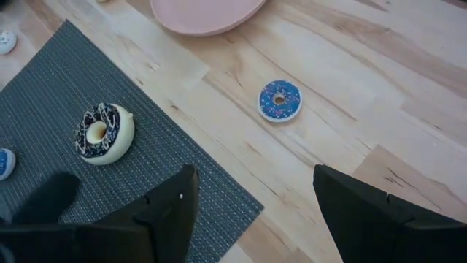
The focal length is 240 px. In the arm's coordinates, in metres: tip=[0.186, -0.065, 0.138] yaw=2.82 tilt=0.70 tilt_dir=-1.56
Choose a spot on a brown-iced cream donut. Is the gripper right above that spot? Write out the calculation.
Brown-iced cream donut: pixel (104, 133)
Spot straight below the gripper: (283, 191)
Error right in the image ~ -0.221 m
Error up in the image ~ 0.074 m
Image right, in the arm's axes = (cos(yaw), sin(yaw)) = (cos(2.82), sin(2.82)) = (-0.949, 0.316)
Image up, in the arm's axes = (-sin(yaw), cos(yaw)) = (-0.316, -0.949)
Move = error right * image right + error up * image up = -0.221 * (-0.949, 0.316) + 0.074 * (-0.316, -0.949) = (0.186, -0.140) m
Target = tip + move = (0.186, -0.065) + (0.186, -0.140) = (0.372, -0.205) m
Length of the move = sqrt(0.186**2 + (-0.140)**2) = 0.233 m
Lined up (within 0.02 m)? 0.233 >= 0.02, so no
